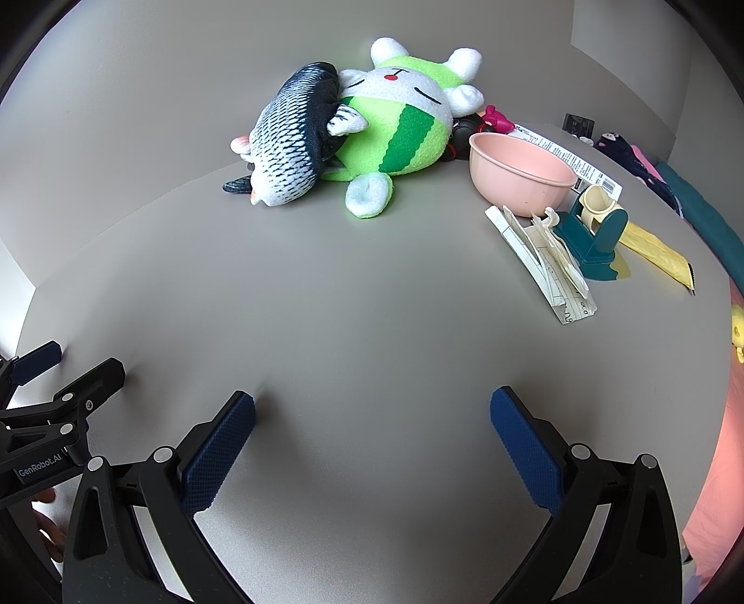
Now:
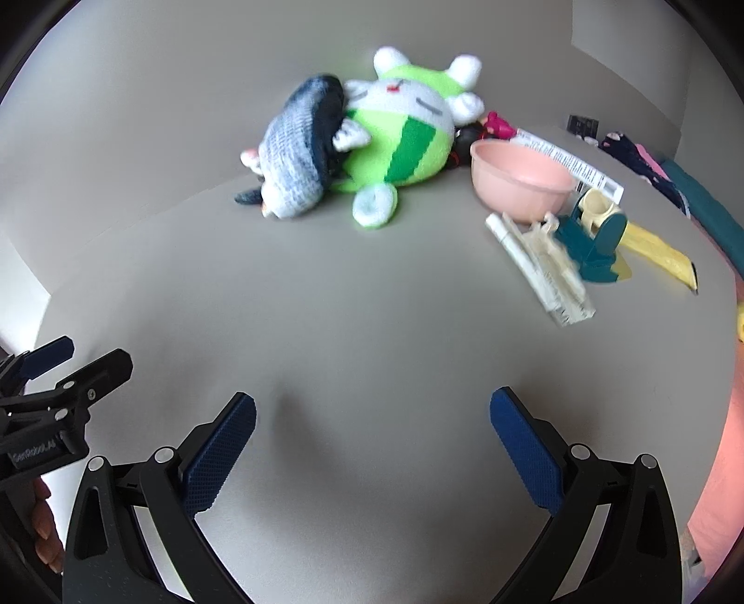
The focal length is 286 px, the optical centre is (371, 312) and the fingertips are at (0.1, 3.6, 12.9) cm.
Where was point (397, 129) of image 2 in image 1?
[394, 117]
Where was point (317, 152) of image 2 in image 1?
[311, 138]
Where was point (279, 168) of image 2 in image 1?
[270, 154]
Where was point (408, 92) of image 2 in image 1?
[406, 81]
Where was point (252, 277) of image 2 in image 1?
[238, 268]
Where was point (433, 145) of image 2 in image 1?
[430, 135]
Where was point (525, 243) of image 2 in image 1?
[526, 236]
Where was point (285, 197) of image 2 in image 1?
[275, 184]
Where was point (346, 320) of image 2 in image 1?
[336, 314]
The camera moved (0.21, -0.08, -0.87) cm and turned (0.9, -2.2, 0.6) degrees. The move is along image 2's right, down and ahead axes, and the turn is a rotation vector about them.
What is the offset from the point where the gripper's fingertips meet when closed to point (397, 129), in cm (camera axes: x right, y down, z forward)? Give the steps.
In image 1: (394, 117)
Lens distortion: too large to triangulate
Estimated depth ≈ 16.5 cm
Right of the camera ≈ 1.7 cm
Down from the camera ≈ -12.5 cm
From the fingertips = (right, down, depth) - fingertips = (1.7, -12.5, 16.5) - (0.1, 3.6, 12.9) = (1.6, -16.1, 3.6) cm
Between the fingers? no
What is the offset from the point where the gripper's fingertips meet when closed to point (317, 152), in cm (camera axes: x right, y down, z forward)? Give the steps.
In image 1: (311, 138)
Lens distortion: too large to triangulate
Estimated depth ≈ 15.2 cm
Right of the camera ≈ -3.3 cm
Down from the camera ≈ -9.8 cm
From the fingertips = (right, down, depth) - fingertips = (-3.3, -9.8, 15.2) - (0.1, 3.6, 12.9) = (-3.4, -13.4, 2.3) cm
Between the fingers? no
